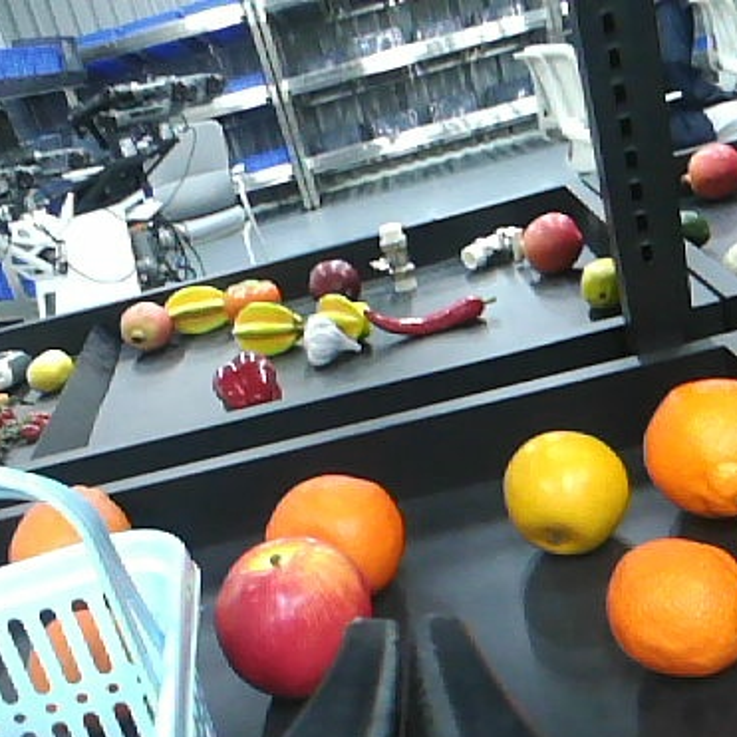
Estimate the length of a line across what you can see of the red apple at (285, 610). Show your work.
Actual size ≈ 9.3 cm
Edges: (238, 675), (333, 547)
Apparent size = √((333 − 238)² + (675 − 547)²) = 159 px
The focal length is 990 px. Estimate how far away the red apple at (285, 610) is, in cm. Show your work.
Depth = focal length × actual size ÷ apparent size = 990 × 9.3 ÷ 159 = 57.9 cm
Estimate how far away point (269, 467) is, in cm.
82.4
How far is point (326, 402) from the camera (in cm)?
91.7
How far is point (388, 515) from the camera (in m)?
0.687
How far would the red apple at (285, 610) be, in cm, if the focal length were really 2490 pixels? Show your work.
Depth = focal length × actual size ÷ apparent size = 2490 × 9.3 ÷ 159 = 145.6 cm
